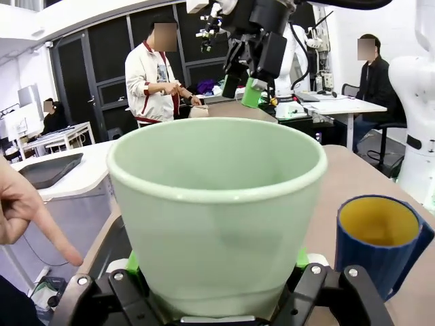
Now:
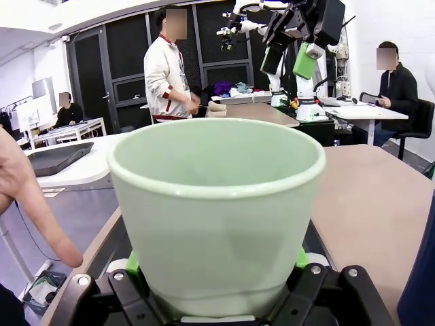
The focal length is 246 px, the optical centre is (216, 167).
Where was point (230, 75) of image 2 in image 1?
[212, 72]
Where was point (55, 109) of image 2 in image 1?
[42, 116]
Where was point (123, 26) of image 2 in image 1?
[105, 29]
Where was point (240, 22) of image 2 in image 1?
[218, 25]
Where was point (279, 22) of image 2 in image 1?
[234, 53]
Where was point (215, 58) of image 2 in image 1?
[197, 56]
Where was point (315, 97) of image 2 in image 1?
[292, 95]
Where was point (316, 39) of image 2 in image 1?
[258, 75]
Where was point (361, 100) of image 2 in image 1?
[343, 91]
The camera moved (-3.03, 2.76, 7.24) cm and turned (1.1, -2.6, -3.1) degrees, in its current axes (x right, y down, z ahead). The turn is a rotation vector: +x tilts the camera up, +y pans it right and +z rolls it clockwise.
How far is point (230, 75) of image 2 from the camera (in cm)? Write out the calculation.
In image 1: (212, 72)
Lens distortion: too large to triangulate
Depth ≈ 423.0 cm
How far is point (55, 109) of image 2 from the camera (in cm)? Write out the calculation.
In image 1: (42, 116)
Lens distortion: too large to triangulate
Depth ≈ 408.7 cm
